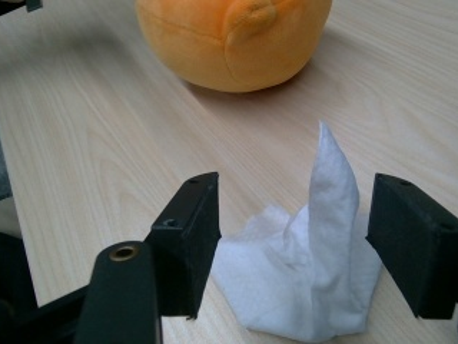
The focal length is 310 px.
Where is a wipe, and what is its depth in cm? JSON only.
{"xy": [296, 267], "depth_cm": 15.4}
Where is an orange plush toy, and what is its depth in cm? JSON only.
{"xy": [236, 46], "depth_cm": 18.5}
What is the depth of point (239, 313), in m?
0.153
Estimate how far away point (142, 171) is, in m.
0.223
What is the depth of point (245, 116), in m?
0.238
